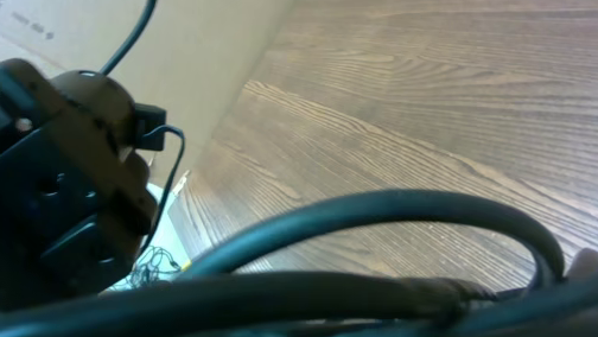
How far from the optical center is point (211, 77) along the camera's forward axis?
3.307 ft

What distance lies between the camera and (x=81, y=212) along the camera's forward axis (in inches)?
4.28

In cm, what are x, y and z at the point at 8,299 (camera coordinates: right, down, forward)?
(-7.6, 3.4, 9.7)

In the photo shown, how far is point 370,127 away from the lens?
0.624 meters

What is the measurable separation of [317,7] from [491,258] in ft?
2.446

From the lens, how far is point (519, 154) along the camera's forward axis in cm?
43.5

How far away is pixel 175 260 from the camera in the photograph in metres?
0.899

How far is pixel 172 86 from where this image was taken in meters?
0.964

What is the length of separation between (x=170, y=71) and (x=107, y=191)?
0.915 m

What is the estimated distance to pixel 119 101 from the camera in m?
0.189

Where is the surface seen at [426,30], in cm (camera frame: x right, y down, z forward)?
(20.8, -22.6, 63.2)

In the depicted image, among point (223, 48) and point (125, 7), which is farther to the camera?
point (223, 48)

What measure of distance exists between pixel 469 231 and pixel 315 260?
231mm

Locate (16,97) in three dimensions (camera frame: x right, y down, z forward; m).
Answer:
(-0.078, -0.020, 0.102)

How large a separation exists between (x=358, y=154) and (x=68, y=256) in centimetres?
53.3

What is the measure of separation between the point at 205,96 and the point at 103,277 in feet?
3.115

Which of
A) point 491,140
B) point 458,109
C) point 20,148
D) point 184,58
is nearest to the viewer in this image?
point 20,148

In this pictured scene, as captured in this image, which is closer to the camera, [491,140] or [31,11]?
[491,140]

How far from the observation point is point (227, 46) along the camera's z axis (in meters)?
1.003

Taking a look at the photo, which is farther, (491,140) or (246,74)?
(246,74)

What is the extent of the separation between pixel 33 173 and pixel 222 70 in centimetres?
96.0

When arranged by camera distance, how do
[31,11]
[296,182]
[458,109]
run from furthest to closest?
1. [31,11]
2. [296,182]
3. [458,109]

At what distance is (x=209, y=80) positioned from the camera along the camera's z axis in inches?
39.58
